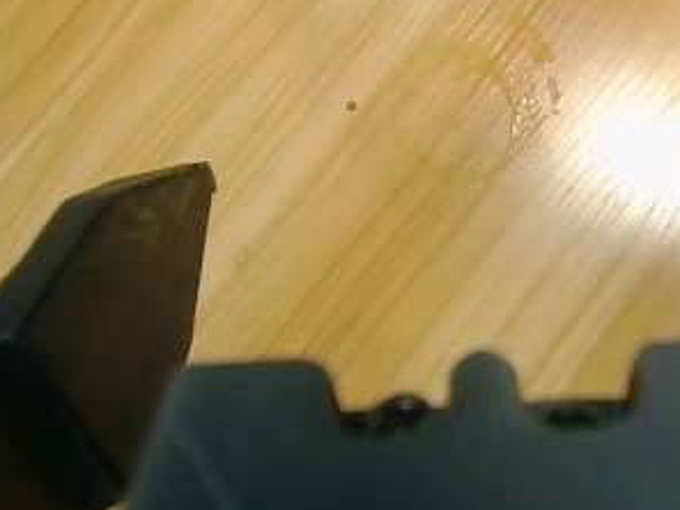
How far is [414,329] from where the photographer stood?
263 millimetres

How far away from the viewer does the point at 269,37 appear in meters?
0.28

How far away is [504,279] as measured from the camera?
261mm

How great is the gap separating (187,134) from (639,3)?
0.19m

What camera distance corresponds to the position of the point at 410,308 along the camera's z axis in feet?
0.86

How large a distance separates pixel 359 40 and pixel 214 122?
0.214 feet

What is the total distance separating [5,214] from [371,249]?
0.14m

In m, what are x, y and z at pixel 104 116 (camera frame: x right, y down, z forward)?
(-0.089, -0.054, 0.280)

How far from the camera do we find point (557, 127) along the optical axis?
0.859ft

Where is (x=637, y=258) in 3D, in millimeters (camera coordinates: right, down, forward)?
(117, 2, 255)

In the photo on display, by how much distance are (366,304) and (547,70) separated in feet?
0.39

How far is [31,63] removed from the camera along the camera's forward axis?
0.931 feet

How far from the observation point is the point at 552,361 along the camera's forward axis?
10.11 inches

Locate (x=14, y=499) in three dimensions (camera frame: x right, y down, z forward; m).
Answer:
(-0.036, 0.027, 0.085)

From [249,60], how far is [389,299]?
10.9 centimetres

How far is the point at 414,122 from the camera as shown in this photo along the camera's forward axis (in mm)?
268

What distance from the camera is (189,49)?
27.9cm
